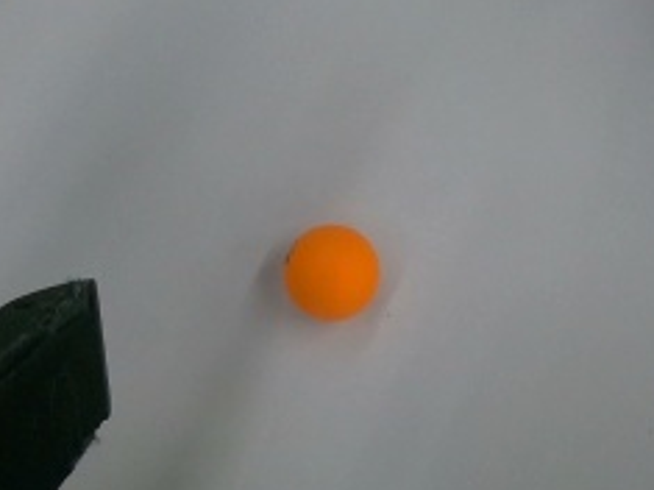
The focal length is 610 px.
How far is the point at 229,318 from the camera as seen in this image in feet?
0.919

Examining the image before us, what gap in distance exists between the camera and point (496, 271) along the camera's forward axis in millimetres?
281

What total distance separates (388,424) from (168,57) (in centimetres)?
21.0

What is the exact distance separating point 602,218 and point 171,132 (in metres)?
0.213

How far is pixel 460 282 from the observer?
280 mm

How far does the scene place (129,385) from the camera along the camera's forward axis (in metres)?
0.275

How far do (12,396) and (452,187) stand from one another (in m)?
0.248

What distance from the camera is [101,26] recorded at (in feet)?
1.035

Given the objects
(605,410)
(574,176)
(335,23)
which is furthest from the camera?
(335,23)

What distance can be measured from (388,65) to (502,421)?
0.181 m

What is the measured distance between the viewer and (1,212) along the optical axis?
29.5cm

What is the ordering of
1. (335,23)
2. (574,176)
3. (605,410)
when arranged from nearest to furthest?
(605,410) → (574,176) → (335,23)

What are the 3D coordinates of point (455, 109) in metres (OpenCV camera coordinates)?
(0.064, -0.067, 0.300)

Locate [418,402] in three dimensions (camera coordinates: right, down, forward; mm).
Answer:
(41, 71, 268)

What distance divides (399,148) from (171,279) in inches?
4.96

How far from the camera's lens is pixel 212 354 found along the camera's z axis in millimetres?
277

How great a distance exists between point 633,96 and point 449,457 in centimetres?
19.9

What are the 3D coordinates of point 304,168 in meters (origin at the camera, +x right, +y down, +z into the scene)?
(-0.010, -0.037, 0.296)

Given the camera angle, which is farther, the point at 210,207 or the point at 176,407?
the point at 210,207

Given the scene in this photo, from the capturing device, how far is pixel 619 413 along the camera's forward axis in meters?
0.264

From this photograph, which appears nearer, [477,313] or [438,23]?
[477,313]

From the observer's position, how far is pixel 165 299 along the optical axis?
0.283 meters

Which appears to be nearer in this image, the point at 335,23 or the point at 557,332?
the point at 557,332
